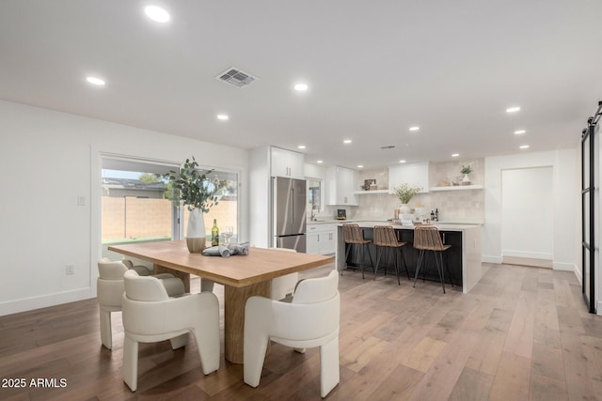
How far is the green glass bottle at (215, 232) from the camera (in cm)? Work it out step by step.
Edges: (215, 218), (215, 246)
Real size ≈ 26.0 cm
Apparent size = 246 - 218 = 28 px
Focal length ≈ 290 px
Depth = focal length × real size / apparent size = 290 × 26.0 / 28 = 269.3 cm
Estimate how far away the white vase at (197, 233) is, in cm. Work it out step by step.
Edges: (196, 207), (196, 253)
Real size ≈ 39.3 cm
Apparent size = 253 - 207 = 46 px
Depth = focal length × real size / apparent size = 290 × 39.3 / 46 = 247.8 cm
